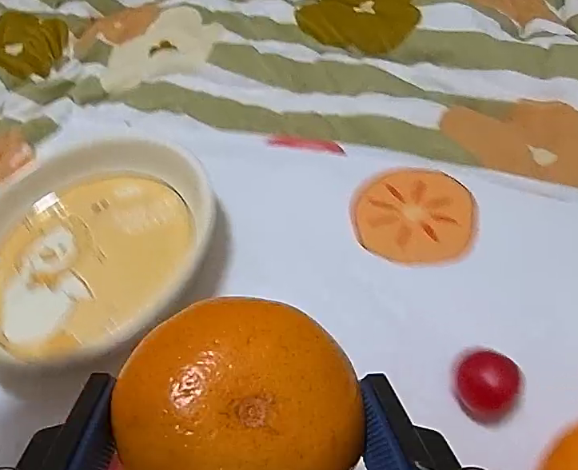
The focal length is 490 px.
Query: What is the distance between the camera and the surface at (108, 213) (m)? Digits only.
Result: 0.335
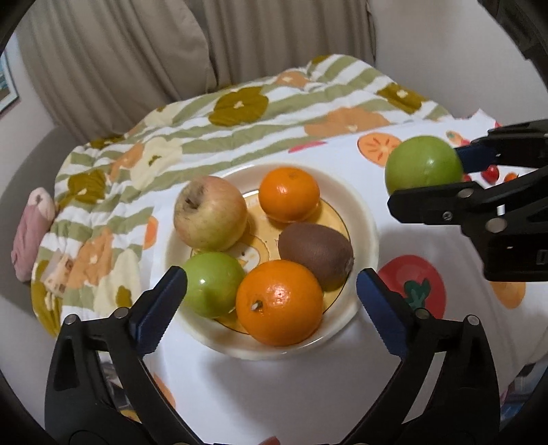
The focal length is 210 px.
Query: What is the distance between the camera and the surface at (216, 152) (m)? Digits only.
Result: 0.662
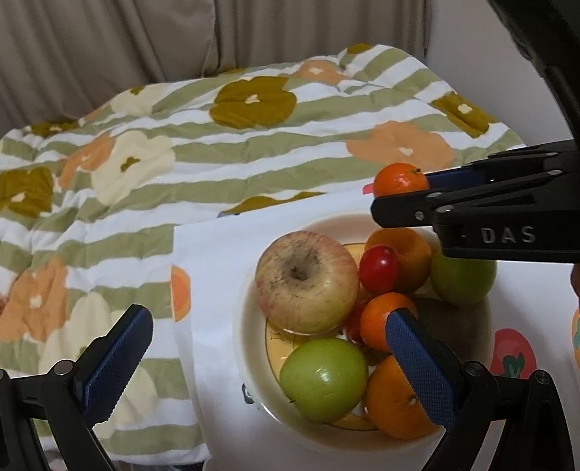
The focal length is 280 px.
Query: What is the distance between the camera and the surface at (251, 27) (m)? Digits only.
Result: 0.919
